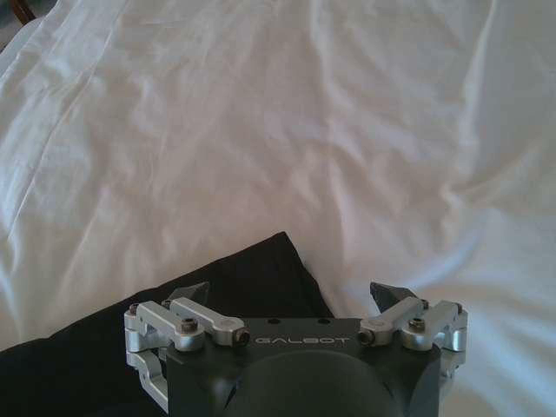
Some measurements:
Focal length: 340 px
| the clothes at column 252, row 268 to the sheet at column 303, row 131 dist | 187 mm |
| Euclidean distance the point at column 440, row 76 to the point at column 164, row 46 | 438 mm |
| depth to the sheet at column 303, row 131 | 404 mm |
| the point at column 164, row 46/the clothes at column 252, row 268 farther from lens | the point at column 164, row 46 |
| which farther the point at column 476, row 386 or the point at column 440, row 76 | the point at column 440, row 76 |
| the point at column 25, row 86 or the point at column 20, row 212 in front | the point at column 20, row 212 |
